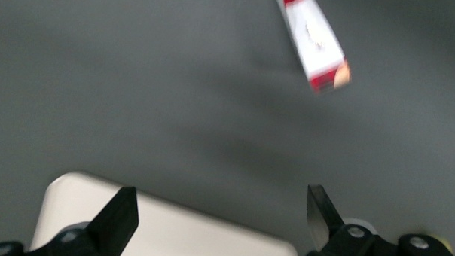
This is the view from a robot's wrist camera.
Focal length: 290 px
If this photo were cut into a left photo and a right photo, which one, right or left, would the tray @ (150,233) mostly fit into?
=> Left
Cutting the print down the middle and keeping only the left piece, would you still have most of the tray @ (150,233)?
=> Yes
